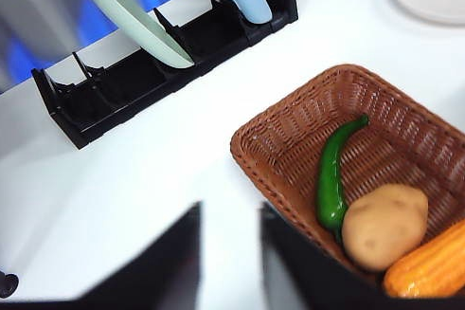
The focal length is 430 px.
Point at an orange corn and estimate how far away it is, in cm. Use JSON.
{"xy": [445, 264], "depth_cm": 36.8}
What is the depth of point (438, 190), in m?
0.458
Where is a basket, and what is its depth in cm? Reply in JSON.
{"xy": [407, 147], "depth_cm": 49.0}
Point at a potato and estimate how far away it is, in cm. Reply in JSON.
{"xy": [384, 226], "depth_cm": 39.2}
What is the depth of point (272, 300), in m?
0.112
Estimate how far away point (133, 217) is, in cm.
53.8
